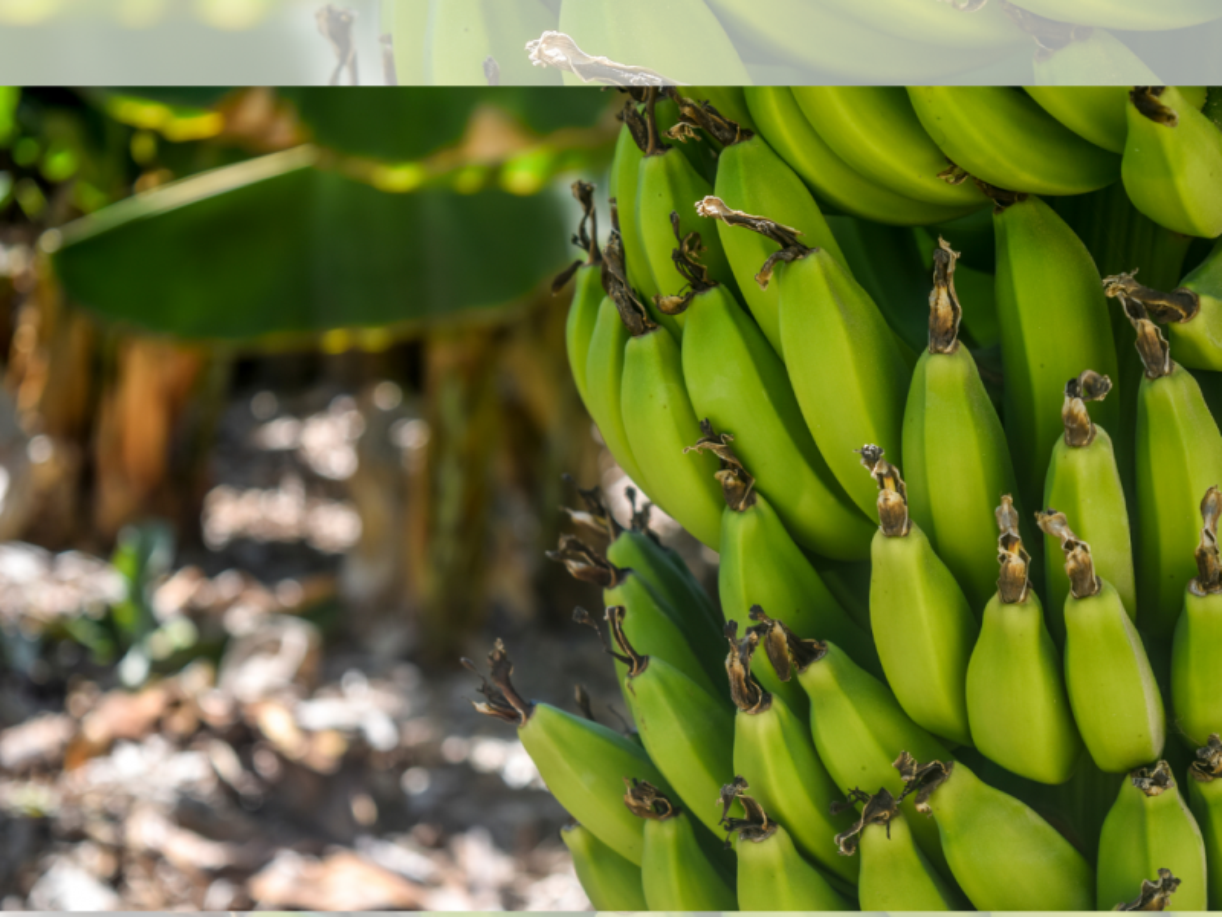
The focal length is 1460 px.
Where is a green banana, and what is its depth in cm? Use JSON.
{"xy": [955, 445], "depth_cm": 48.6}
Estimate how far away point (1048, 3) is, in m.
0.471
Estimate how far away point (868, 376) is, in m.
0.498
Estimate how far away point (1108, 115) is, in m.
0.480
